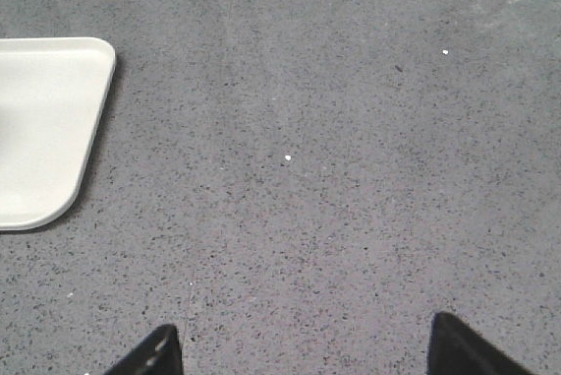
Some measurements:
Is the gripper more to the left than the plate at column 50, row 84 is? Answer: no
How far does the TCP still need to travel forward to reach the level of the plate? Answer in cm. Answer: 35.8 cm
